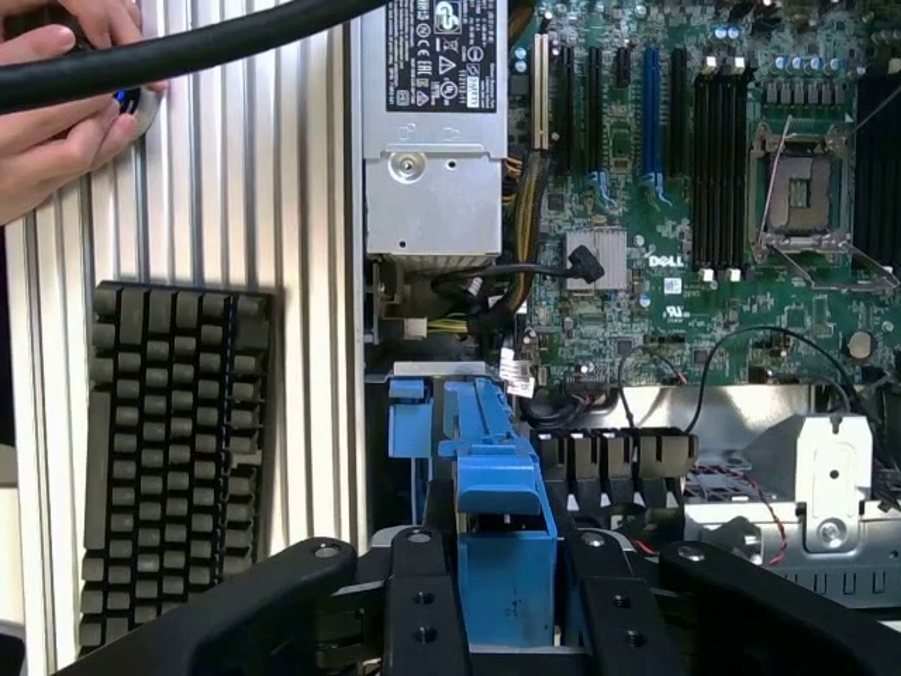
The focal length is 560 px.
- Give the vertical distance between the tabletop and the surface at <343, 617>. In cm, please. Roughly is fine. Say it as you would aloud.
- Thirty-three centimetres.
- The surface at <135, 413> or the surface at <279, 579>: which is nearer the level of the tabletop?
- The surface at <135, 413>.
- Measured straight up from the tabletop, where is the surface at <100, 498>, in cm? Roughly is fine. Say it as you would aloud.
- Three centimetres.
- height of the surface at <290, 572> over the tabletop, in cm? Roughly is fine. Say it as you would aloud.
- Thirty-three centimetres.
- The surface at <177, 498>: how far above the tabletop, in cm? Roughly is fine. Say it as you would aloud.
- Three centimetres.
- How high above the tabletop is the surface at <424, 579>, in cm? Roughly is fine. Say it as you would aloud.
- Thirty-three centimetres.
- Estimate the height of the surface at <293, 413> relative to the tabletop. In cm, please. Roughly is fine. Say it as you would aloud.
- Zero centimetres.
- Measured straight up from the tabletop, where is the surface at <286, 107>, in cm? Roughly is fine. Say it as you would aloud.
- Zero centimetres.
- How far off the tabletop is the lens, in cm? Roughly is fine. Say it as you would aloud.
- Forty-two centimetres.
